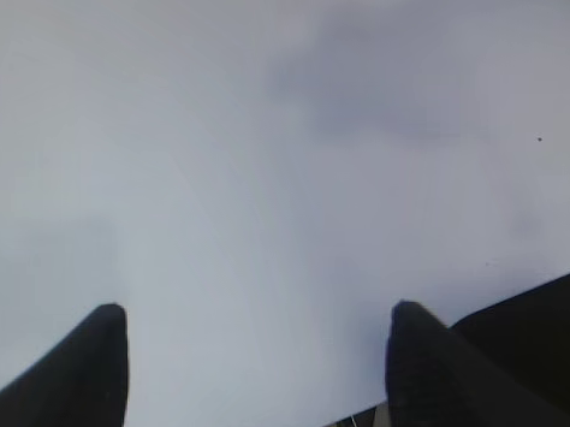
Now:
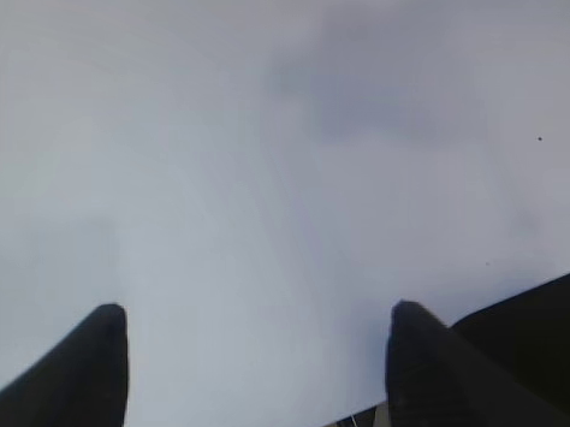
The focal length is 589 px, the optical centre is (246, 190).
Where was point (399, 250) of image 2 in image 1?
[399, 250]
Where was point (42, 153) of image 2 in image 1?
[43, 153]
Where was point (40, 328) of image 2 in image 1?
[40, 329]
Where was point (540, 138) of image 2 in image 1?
[539, 138]
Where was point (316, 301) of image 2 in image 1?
[317, 301]
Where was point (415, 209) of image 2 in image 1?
[415, 209]
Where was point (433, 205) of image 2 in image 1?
[433, 205]
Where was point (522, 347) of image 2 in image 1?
[522, 347]
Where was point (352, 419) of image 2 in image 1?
[352, 419]
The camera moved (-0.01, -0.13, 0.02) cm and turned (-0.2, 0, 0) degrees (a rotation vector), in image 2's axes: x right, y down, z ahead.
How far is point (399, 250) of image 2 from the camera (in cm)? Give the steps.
Match in image 1: (399, 250)
Lens distortion: small
Corrected for the turn = (399, 250) rotated by (0.2, 0, 0) degrees = (399, 248)
Disparity in y = 248 - 250 = -2 px, too small to triangulate
Estimated depth: about 31.2 cm
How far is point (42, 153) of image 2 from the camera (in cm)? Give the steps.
Match in image 1: (43, 153)
Lens distortion: small
Corrected for the turn = (43, 153) rotated by (0.2, 0, 0) degrees = (43, 151)
Disparity in y = 151 - 153 = -2 px, too small to triangulate
Estimated depth: about 32.8 cm
